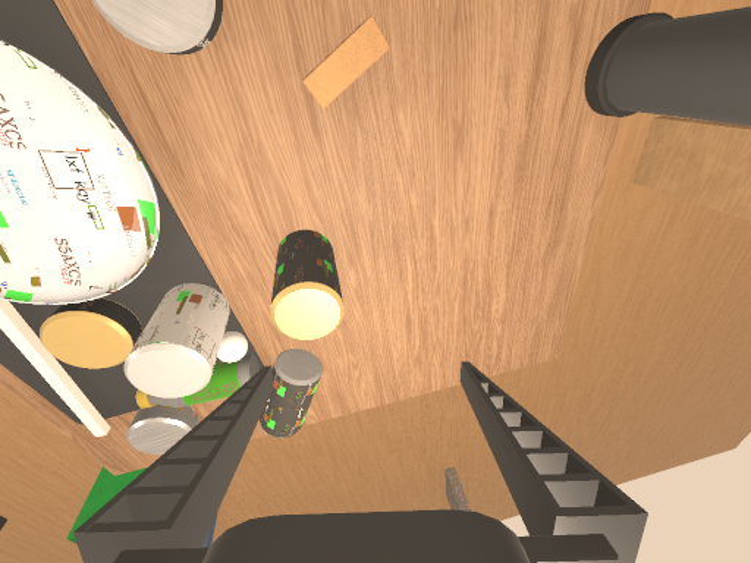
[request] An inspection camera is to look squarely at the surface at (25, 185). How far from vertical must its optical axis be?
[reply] 0°
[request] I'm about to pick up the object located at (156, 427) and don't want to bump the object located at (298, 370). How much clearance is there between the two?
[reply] 95 mm
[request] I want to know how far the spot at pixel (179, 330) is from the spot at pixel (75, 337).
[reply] 144 mm
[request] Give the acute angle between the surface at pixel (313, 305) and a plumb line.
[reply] 90°
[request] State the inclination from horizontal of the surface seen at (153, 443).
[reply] 0°
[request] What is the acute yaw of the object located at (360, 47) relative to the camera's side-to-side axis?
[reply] 37°
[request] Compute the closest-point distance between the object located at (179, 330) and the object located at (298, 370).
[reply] 79 mm
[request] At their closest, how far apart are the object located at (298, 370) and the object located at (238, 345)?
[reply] 39 mm
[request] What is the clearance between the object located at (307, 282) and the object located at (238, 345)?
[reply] 104 mm
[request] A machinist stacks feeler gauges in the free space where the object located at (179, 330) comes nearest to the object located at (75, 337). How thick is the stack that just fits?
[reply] 31 mm
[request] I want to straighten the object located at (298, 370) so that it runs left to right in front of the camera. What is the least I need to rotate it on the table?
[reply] 70°
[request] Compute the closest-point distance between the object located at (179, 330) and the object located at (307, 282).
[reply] 80 mm
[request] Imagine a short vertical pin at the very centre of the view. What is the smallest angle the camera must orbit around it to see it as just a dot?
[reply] 35°
